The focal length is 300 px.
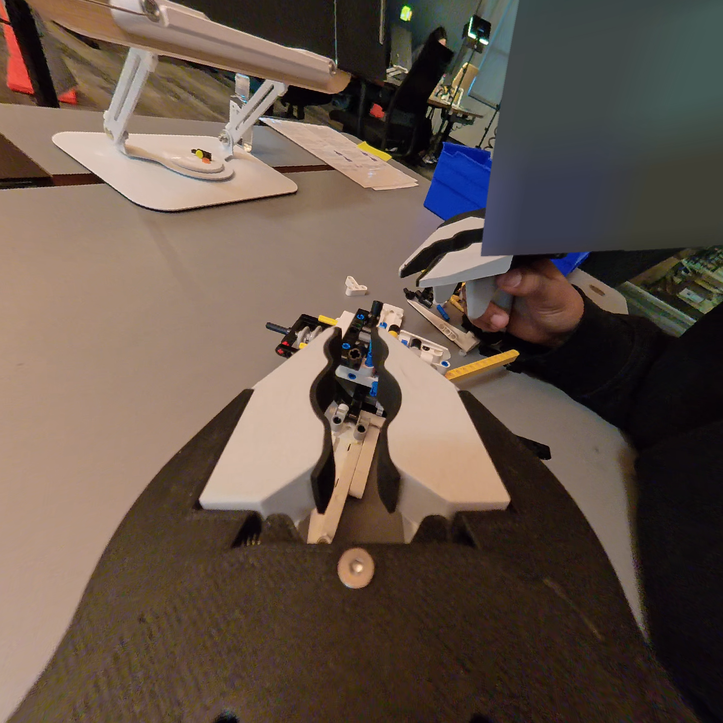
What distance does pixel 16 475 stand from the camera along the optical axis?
13.5cm

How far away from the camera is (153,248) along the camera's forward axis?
260mm

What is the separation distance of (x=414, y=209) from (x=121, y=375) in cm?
53.6

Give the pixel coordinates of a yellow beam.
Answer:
(483, 365)

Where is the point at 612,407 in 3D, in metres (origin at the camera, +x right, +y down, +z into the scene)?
(0.254, 0.046, 0.307)

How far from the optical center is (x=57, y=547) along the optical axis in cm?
12.4

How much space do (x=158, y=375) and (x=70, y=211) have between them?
0.192 meters

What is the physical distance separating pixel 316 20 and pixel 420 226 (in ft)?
0.906

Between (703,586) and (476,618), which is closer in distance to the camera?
(476,618)

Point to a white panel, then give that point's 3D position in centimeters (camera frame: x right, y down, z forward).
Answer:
(442, 324), at (8.6, -3.9, 32.4)

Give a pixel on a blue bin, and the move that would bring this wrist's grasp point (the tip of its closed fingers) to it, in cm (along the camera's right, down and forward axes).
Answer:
(458, 180), offset (16.6, -29.7, 36.8)

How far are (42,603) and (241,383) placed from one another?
12.3 cm

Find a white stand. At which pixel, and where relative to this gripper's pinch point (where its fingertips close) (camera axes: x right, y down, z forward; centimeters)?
(176, 172), offset (-21.3, -20.3, 19.6)

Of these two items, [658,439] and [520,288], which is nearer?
[520,288]

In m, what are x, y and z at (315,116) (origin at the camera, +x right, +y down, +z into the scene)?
(-0.551, -2.927, 3.624)

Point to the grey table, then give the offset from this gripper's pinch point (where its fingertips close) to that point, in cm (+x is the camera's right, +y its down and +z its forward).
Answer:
(156,313), offset (-14.7, -2.0, 6.5)

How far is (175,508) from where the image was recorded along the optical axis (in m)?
0.062

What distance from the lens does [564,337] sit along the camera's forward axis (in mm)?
285

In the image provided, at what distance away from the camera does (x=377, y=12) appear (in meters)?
0.374

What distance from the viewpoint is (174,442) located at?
0.541 feet

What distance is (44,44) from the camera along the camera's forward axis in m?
1.265

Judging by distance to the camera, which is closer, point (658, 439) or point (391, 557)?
point (391, 557)
